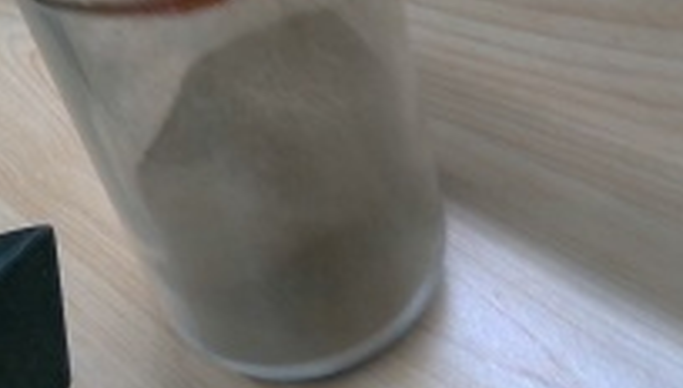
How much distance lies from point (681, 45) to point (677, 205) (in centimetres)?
5.9

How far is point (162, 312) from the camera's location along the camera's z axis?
0.174 meters

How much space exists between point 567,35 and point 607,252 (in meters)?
0.080

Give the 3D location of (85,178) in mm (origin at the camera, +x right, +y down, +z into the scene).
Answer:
(-72, -4, 204)

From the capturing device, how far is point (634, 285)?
0.541ft

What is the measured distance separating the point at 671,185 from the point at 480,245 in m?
0.051

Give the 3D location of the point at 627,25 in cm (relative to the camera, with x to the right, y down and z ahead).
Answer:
(8.6, -5.1, 22.1)

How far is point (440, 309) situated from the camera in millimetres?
166

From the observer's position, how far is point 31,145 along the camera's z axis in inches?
8.45

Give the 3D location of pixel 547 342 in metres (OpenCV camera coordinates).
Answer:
(0.045, 0.032, 0.158)

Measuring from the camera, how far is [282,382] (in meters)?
0.159

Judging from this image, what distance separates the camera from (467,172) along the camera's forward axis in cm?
19.2

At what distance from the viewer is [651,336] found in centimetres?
15.6

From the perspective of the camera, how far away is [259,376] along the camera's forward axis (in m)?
0.155

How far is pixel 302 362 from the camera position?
151 mm

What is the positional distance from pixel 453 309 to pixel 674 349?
1.84 inches

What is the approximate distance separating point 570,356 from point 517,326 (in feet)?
0.042
